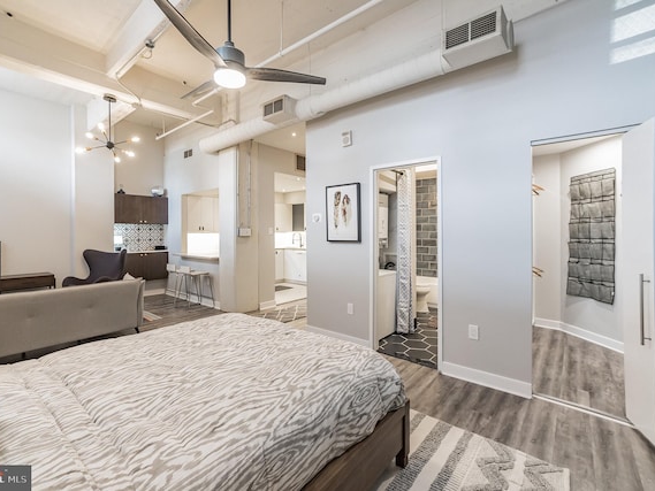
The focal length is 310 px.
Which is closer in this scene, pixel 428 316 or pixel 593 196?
pixel 593 196

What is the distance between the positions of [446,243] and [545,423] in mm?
1565

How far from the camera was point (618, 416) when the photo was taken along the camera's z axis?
2273mm

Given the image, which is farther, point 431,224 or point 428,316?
point 431,224

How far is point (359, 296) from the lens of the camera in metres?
3.65

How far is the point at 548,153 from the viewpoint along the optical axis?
433 centimetres

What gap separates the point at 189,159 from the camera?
633 cm

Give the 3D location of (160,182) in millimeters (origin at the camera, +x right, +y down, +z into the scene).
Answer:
(-3871, -1464, 6967)

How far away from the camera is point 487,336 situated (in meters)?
2.77

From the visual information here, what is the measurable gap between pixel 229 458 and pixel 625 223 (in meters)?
2.86

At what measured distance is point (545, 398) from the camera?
2.54 metres

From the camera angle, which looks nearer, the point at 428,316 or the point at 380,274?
the point at 380,274

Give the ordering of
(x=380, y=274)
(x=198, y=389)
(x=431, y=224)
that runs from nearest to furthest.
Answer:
(x=198, y=389)
(x=380, y=274)
(x=431, y=224)

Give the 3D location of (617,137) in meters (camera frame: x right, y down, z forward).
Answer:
(3.38, -1.26, 3.65)

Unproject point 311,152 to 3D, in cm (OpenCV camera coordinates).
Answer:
(-22, -124, 405)

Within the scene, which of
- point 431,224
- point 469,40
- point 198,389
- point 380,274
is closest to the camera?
point 198,389

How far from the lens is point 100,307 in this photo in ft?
10.9

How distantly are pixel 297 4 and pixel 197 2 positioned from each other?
95cm

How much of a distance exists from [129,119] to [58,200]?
87.0 inches

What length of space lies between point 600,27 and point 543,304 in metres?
3.35

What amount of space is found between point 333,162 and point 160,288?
5338 mm

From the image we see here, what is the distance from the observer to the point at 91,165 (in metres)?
5.17

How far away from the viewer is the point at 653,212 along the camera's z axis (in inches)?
77.1
